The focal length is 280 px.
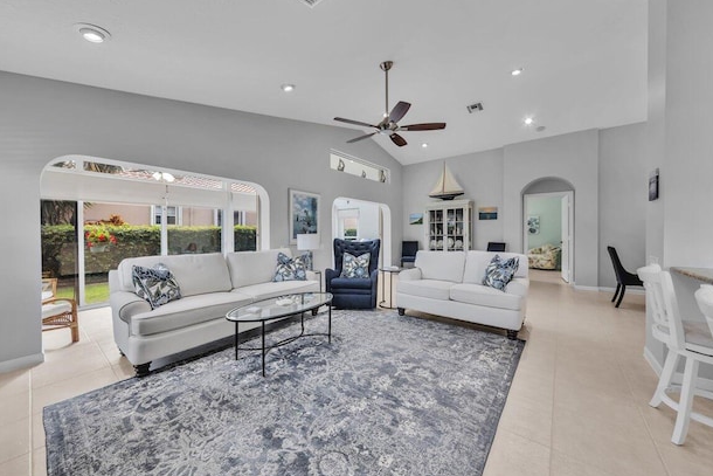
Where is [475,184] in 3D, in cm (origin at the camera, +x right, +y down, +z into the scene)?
(298, -136, 716)

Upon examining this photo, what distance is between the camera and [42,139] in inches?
103

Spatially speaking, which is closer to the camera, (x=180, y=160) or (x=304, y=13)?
(x=304, y=13)

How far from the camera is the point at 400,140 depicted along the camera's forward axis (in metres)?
3.96

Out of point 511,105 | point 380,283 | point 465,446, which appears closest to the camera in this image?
point 465,446

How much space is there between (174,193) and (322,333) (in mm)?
3695

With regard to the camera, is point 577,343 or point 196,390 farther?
point 577,343

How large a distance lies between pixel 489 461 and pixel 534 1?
358cm

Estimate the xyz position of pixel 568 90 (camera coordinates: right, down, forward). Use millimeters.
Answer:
(3229, -2248, 4341)

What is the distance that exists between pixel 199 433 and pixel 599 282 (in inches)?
275

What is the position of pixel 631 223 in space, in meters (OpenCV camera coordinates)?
(5.17, -0.27, 5.39)

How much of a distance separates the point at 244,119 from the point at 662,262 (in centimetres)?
510

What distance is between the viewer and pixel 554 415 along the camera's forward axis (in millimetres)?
1868

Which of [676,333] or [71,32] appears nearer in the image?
[676,333]

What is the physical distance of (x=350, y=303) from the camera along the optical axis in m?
4.23

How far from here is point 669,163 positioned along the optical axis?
230cm

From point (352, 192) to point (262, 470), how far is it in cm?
534

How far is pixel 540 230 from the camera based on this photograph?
8.95 meters

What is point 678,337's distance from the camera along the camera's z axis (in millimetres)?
1694

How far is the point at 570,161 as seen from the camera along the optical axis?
5.81 meters

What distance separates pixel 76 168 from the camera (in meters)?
4.00

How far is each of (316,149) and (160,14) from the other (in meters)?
3.46

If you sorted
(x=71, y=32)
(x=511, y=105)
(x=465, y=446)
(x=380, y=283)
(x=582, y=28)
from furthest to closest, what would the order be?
1. (x=380, y=283)
2. (x=511, y=105)
3. (x=582, y=28)
4. (x=71, y=32)
5. (x=465, y=446)
